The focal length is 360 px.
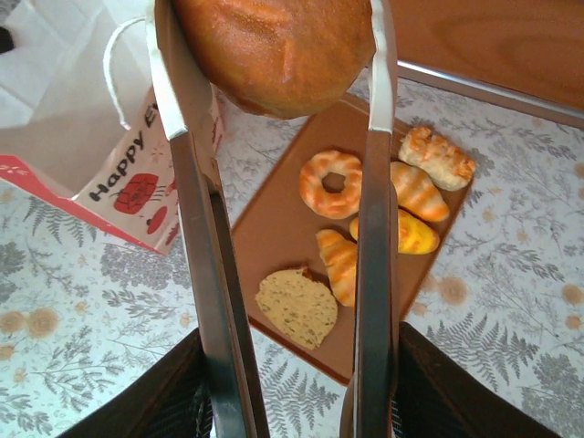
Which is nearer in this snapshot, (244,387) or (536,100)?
(244,387)

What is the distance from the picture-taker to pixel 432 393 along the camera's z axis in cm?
6.3

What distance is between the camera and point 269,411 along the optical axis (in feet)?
1.490

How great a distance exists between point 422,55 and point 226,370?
660mm

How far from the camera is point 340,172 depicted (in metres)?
0.527

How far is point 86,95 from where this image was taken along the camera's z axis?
391 millimetres

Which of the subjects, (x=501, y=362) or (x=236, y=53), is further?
(x=501, y=362)

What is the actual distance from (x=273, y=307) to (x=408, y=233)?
20.7cm

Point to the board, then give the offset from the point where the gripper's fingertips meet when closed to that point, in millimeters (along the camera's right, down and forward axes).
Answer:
(274,246), offset (-29, 3, 412)

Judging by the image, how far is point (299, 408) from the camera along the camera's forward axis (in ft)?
1.501

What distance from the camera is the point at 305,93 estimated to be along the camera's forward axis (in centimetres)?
12.2

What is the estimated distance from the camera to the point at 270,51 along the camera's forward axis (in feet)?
0.378

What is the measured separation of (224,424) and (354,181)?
46.3 cm

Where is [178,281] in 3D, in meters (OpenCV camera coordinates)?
(-0.161, 0.083, 0.496)

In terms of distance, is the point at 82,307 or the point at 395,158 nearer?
the point at 82,307

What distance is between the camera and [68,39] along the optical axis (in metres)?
0.349

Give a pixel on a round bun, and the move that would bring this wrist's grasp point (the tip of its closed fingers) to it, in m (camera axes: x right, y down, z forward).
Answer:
(274, 68), offset (-0.008, -0.083, 0.021)

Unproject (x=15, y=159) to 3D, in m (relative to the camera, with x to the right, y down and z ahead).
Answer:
(-0.205, -0.047, 0.259)

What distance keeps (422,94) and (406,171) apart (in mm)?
170
